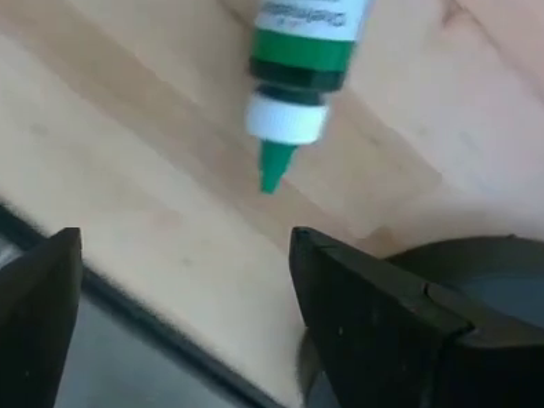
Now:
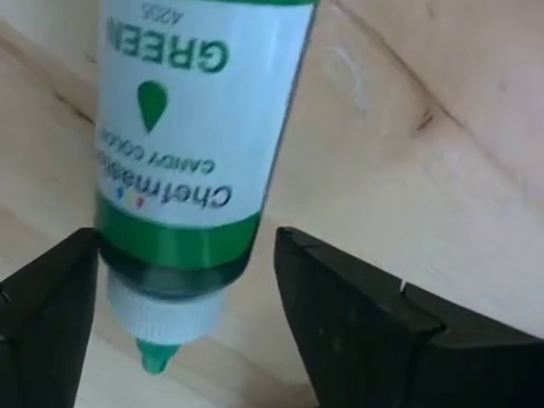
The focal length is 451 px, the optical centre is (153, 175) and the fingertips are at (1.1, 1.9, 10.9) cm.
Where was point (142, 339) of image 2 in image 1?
[268, 139]
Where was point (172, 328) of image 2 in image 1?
[294, 126]
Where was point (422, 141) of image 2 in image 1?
[446, 30]
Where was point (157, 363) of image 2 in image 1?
[273, 178]
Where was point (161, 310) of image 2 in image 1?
[288, 111]
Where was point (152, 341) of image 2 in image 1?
[276, 139]
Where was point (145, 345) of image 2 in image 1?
[270, 147]
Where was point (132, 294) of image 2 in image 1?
[267, 101]
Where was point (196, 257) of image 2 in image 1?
[321, 61]
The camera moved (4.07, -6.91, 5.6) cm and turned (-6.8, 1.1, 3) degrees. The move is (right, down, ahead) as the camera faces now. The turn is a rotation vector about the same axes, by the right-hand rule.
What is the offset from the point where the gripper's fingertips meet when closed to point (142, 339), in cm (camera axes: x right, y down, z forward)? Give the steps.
Same point in image 1: (268, 139)
Lens distortion: small
With the camera's turn undone = (268, 139) rotated by (6.8, -1.1, -3) degrees = (257, 79)
Disparity in y = 79 - 339 = -260 px
Pixels from centre = 79 - 175 = -96 px
Depth = (focal length × move down - pixels from centre × move ahead) / disparity = (451 × (-6.91) - (-96) × 5.6) / (-260) = (-3116.41 - (-537.6)) / (-260) = -2578.81 / (-260) = 9.9 cm
Right of the camera = (x - centre x) × depth / focal length = (142 - 153) × 9.9 / 451 = -0.2 cm
Down from the camera = (y - centre y) × depth / focal length = (339 - 175) × 9.9 / 451 = 3.6 cm
Offset = (right, down, depth) - fingertips = (-0.2, 3.6, 9.9) - (1.1, 1.9, 10.9) = (-1.3, 1.7, -1.0) cm
Between the fingers? maybe
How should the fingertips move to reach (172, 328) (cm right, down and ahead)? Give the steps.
Same point in image 1: (294, 126)
Lens distortion: small
With the camera's turn undone = (294, 126) rotated by (6.8, -1.1, -3) degrees = (283, 64)
Disparity in y = 64 - 328 = -264 px
Pixels from centre = 64 - 175 = -111 px
Depth = (focal length × move down - pixels from centre × move ahead) / disparity = (451 × (-6.91) - (-111) × 5.6) / (-264) = (-3116.41 - (-621.6)) / (-264) = -2494.81 / (-264) = 9.5 cm
Right of the camera = (x - centre x) × depth / focal length = (172 - 153) × 9.5 / 451 = 0.4 cm
Down from the camera = (y - centre y) × depth / focal length = (328 - 175) × 9.5 / 451 = 3.2 cm
Offset = (right, down, depth) - fingertips = (0.4, 3.2, 9.5) - (1.1, 1.9, 10.9) = (-0.7, 1.3, -1.4) cm
Between the fingers? yes
